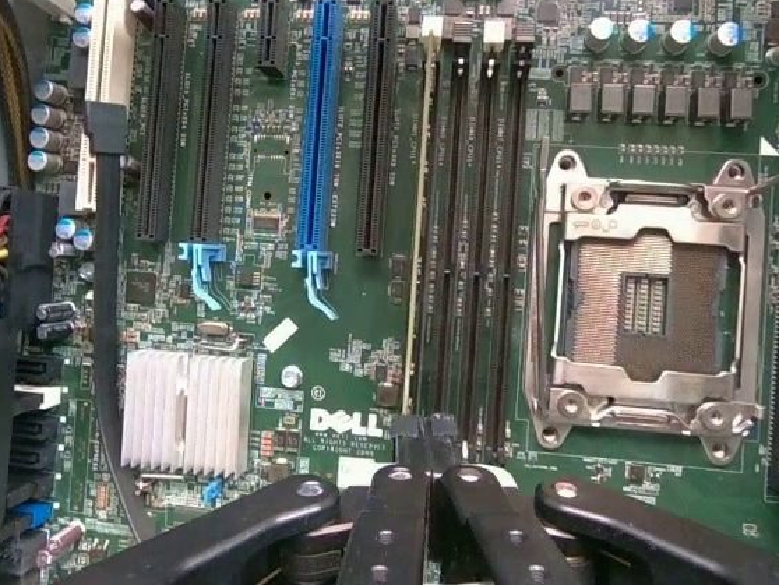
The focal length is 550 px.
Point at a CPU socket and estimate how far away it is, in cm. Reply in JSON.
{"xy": [647, 277], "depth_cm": 18.5}
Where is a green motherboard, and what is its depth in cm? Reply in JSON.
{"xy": [413, 319], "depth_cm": 19.3}
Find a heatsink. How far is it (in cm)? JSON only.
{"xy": [187, 402], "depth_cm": 19.3}
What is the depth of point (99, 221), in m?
0.195
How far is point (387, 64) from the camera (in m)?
0.194
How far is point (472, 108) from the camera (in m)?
0.194
